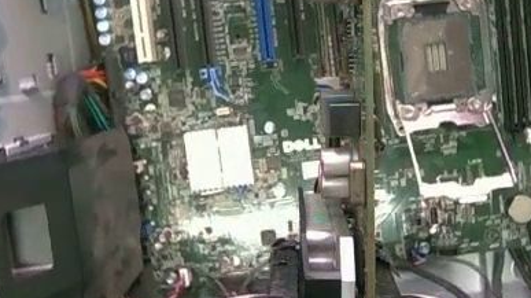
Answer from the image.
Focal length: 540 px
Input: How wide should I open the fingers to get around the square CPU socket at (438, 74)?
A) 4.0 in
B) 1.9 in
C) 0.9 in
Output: B
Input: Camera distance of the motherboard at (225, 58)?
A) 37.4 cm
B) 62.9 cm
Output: A
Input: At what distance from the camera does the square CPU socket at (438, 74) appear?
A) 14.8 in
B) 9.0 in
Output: A
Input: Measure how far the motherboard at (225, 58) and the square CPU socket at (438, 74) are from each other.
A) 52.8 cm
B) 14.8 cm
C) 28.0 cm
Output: B
